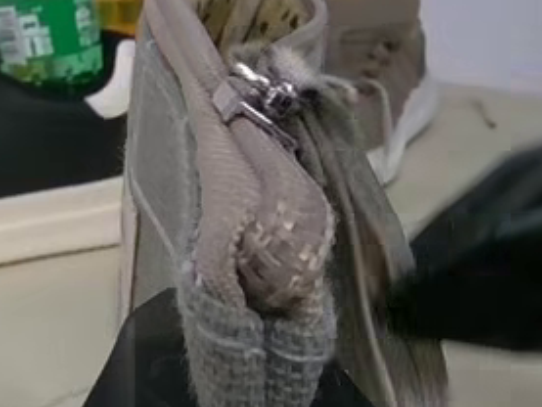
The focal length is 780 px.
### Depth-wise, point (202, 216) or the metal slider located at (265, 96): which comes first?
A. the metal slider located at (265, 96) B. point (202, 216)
B

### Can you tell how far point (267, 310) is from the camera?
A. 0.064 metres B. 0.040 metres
A

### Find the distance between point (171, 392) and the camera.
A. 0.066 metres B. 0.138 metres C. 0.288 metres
A

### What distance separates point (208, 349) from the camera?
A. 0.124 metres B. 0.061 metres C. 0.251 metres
B

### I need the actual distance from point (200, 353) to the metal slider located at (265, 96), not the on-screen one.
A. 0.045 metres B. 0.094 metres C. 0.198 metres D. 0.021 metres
A

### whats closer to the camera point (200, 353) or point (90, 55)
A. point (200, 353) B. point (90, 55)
A

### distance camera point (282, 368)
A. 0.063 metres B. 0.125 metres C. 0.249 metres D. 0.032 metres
A

